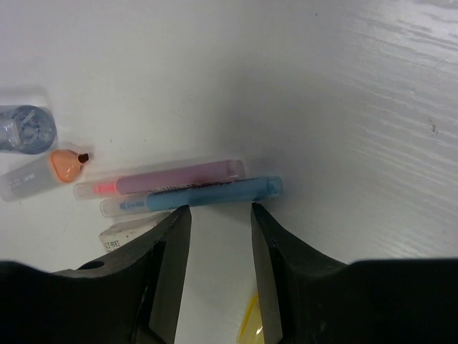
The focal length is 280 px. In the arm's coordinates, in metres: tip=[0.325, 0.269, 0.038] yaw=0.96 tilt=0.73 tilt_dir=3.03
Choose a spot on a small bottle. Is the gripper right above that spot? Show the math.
Small bottle: pixel (59, 168)
Spot straight below the gripper: (226, 206)
Offset right in the picture ≈ -0.112 m
Offset up in the picture ≈ 0.015 m
Picture right, in the arm's axes = (cos(yaw), sin(yaw)) = (cos(0.96), sin(0.96)) = (0.574, 0.819)
Picture up, in the arm's axes = (-sin(yaw), cos(yaw)) = (-0.819, 0.574)
Move = offset right · picture right + offset up · picture up = -0.112 · (0.574, 0.819) + 0.015 · (-0.819, 0.574) = (-0.077, -0.083) m
New position = tip + move = (0.325, 0.269) + (-0.077, -0.083) = (0.248, 0.186) m
Length of the move = √((-0.077)² + (-0.083)²) = 0.113 m
Lined up (within 0.02 m)? 0.113 ≥ 0.02, so no
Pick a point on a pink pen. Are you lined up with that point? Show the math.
Pink pen: pixel (225, 171)
Spot straight below the gripper: (226, 206)
Offset right in the picture ≈ 0.003 m
Offset up in the picture ≈ 0.020 m
Picture right, in the arm's axes = (cos(yaw), sin(yaw)) = (cos(0.96), sin(0.96)) = (0.574, 0.819)
Picture up, in the arm's axes = (-sin(yaw), cos(yaw)) = (-0.819, 0.574)
Move = offset right · picture right + offset up · picture up = 0.003 · (0.574, 0.819) + 0.020 · (-0.819, 0.574) = (-0.015, 0.014) m
New position = tip + move = (0.325, 0.269) + (-0.015, 0.014) = (0.310, 0.283) m
Length of the move = √((-0.015)² + 0.014²) = 0.021 m
Lined up (within 0.02 m)? 0.021 ≥ 0.02, so no
